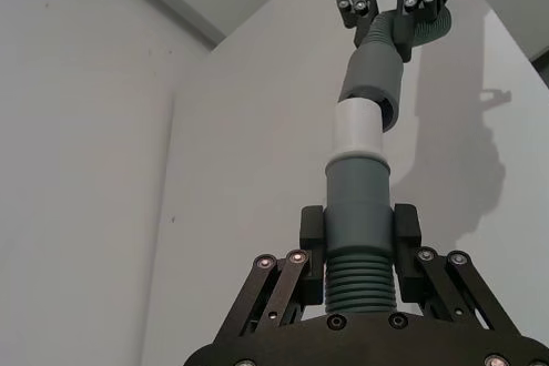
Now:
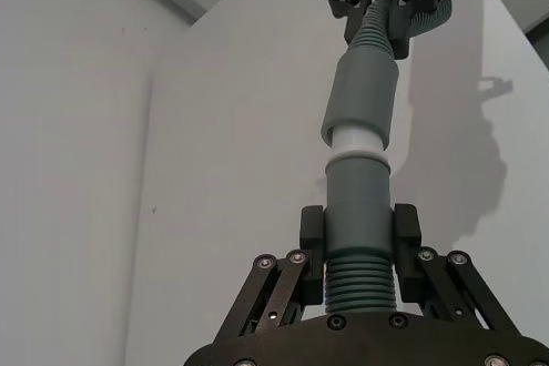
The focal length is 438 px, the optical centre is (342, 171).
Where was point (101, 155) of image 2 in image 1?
[125, 168]
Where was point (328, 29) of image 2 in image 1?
[341, 50]
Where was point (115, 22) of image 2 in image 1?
[142, 47]
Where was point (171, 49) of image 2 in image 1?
[192, 72]
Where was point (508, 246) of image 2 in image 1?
[506, 242]
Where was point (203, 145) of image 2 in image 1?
[221, 158]
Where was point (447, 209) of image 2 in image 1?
[449, 209]
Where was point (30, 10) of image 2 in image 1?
[66, 34]
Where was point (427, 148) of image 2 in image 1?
[432, 155]
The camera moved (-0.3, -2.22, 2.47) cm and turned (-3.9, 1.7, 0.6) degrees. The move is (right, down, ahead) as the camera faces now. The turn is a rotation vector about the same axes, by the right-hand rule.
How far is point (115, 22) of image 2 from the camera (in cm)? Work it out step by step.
In image 1: (142, 47)
Lens distortion: small
With the camera's turn undone = (142, 47) rotated by (3.9, -1.7, -0.6) degrees = (120, 14)
Parallax in y = 14 - 22 = -8 px, too small to triangulate
Depth by eye ≈ 79.1 cm
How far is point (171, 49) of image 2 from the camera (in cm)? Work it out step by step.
In image 1: (192, 72)
Lens distortion: small
With the camera's turn undone = (192, 72) rotated by (3.9, -1.7, -0.6) degrees = (173, 41)
Parallax in y = 41 - 49 = -8 px, too small to triangulate
Depth by eye ≈ 81.6 cm
